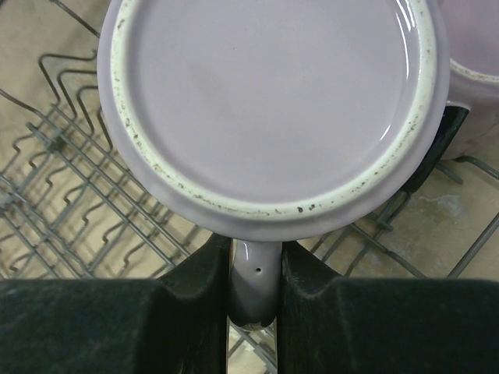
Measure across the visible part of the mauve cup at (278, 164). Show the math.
True size ≈ 8.5 cm
Opposite edges: (127, 164), (418, 164)
Size in the image = 418 − 127 = 291 px
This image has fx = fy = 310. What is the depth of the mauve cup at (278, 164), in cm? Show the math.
Depth = focal length × true size ÷ size in the image = 310 × 8.5 ÷ 291 = 9.1 cm
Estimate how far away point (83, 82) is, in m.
0.314
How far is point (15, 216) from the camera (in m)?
0.307
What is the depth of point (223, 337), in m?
0.107
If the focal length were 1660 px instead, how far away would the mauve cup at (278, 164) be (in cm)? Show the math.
Depth = focal length × true size ÷ size in the image = 1660 × 8.5 ÷ 291 = 48.5 cm
